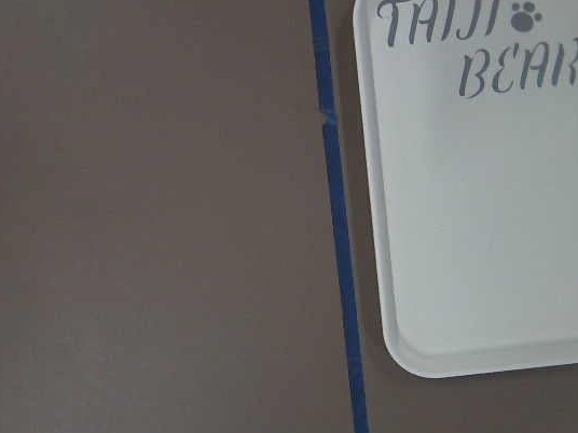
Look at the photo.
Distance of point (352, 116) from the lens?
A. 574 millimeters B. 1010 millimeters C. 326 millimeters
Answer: C
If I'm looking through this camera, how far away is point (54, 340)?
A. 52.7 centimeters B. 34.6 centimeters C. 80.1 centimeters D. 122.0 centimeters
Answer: B
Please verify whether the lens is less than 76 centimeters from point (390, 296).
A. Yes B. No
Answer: A
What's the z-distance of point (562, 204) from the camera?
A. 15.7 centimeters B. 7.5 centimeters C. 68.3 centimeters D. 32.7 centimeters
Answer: D
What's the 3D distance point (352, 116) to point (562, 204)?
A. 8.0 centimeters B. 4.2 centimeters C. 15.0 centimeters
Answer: C
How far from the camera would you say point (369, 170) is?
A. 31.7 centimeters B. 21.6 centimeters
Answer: A
